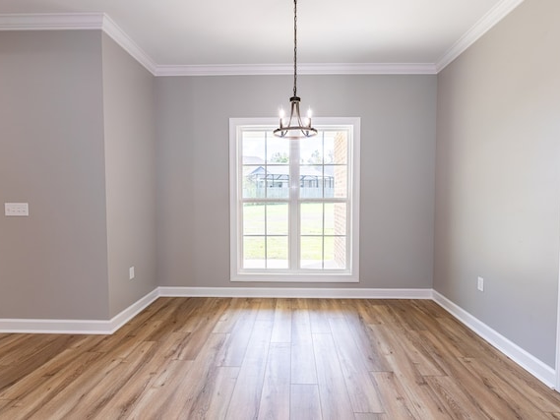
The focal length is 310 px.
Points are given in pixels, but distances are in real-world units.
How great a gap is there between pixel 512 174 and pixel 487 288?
41.5 inches

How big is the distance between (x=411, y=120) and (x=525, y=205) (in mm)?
1845

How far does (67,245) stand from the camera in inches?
115

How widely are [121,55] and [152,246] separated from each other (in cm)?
214

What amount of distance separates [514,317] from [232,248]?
9.67ft

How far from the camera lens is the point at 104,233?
9.52 ft

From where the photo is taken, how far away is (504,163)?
2.54 m

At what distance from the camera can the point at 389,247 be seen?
386 centimetres

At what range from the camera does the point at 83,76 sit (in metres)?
2.85

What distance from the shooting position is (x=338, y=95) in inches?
150

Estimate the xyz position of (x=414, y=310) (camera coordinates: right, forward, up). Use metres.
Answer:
(1.55, 3.48, -1.15)

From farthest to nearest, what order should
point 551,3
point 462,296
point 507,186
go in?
point 462,296 → point 507,186 → point 551,3

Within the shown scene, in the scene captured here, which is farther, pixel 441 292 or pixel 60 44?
pixel 441 292

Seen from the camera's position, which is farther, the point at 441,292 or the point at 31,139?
the point at 441,292

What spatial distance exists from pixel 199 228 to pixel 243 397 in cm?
233

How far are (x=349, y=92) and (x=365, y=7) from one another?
1236 millimetres

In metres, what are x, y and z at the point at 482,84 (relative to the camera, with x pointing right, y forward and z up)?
(1.92, 2.85, 1.19)

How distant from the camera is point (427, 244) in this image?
385 cm

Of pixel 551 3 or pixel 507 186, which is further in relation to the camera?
pixel 507 186

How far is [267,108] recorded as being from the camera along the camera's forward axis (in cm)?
384

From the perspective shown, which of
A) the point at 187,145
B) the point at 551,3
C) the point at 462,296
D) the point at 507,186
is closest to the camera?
the point at 551,3

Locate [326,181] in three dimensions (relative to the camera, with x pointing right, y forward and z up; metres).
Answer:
(0.61, 4.00, 0.37)

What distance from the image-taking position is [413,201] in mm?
3826
